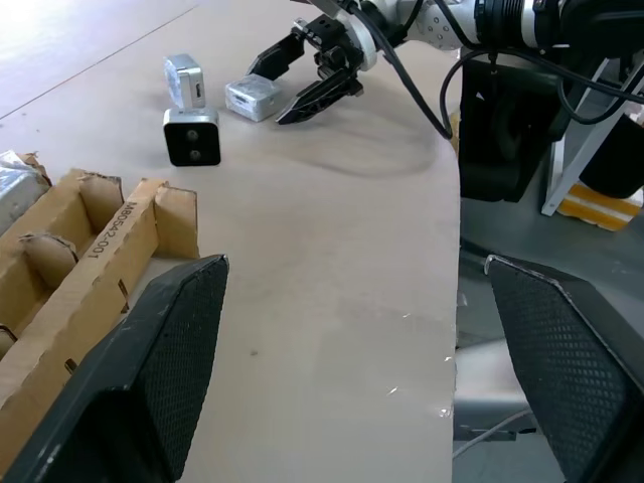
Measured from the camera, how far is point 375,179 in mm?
320

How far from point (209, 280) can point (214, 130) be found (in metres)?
0.23

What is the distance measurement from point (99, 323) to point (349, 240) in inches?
6.00

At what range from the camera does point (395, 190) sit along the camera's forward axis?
31.1cm

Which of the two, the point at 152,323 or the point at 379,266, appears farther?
the point at 379,266

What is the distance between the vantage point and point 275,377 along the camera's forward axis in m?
0.19

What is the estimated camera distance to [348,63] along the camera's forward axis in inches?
13.45

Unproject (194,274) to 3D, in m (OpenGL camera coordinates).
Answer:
(-0.026, -0.006, -0.082)

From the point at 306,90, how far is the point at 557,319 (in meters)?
0.32

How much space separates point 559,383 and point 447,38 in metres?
0.34

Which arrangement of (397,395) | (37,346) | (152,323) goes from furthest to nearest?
(397,395) > (37,346) > (152,323)

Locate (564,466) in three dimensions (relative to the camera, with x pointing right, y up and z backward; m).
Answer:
(0.043, -0.040, -0.070)

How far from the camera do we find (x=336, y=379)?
195 millimetres

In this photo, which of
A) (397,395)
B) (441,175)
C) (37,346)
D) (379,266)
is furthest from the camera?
(441,175)

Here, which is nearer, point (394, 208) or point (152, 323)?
point (152, 323)

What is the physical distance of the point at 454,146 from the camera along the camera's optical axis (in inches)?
14.34

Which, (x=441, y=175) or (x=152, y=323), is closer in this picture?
(x=152, y=323)

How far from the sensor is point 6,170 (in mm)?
211

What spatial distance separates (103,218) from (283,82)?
24.8cm

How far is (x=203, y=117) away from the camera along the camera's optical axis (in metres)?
0.29

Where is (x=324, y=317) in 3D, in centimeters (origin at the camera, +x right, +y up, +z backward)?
(0.1, -4.1, -22.1)

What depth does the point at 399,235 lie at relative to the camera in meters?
0.28

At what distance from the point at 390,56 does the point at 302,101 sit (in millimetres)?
84
